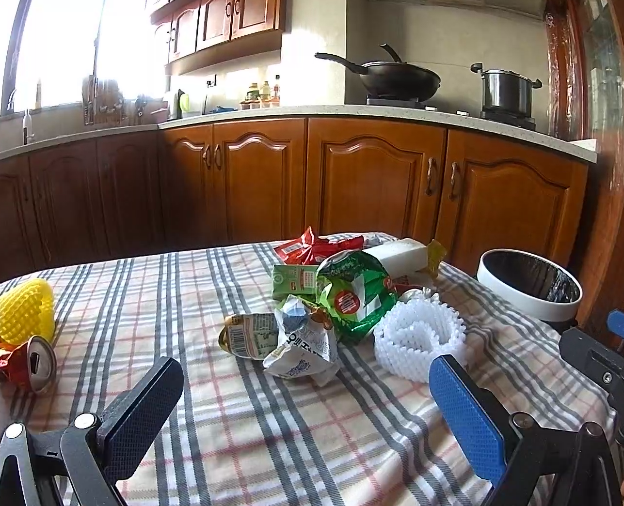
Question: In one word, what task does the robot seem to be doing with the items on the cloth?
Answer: Sorting

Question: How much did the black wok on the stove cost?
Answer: The photo can't show what the wok cost, so I can't tell.

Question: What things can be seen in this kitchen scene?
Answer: There are crumpled wrappers, cans, foam netting, a checked cloth, a bin, wooden cabinets, a wok, a pot and gripper fingers.

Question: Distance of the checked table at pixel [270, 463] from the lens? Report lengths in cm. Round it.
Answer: 16 cm

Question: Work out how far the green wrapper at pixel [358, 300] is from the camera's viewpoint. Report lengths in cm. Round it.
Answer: 29 cm

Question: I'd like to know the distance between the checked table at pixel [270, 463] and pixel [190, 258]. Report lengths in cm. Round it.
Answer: 37 cm

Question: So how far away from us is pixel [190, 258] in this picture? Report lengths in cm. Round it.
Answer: 47 cm

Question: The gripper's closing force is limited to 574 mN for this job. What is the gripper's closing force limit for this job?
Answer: 574 mN

